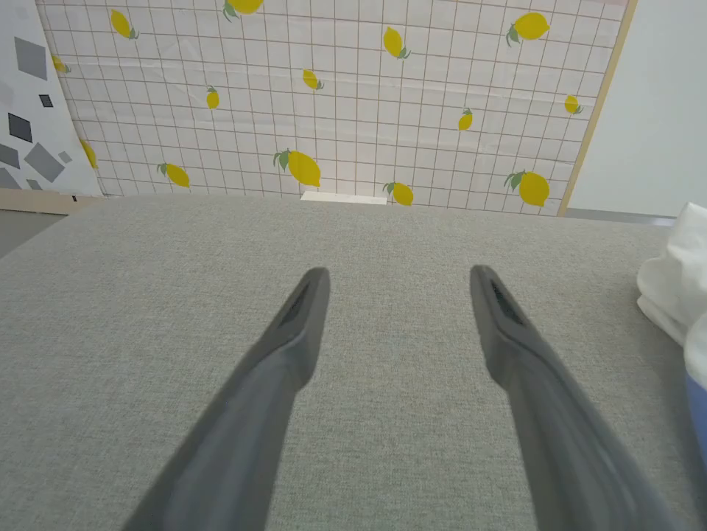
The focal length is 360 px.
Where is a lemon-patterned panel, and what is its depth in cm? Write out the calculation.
Position in the image: (359, 95)
Opposite edges: (70, 107), (600, 107)
Span in the image = 600 - 70 = 530 px
Physical span: about 125.8 cm
Depth = focal length * physical span / span in the image = 360 * 125.8 / 530 = 85.4 cm
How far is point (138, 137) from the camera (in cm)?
88.3
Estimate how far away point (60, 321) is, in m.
0.240
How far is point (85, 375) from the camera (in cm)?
20.5
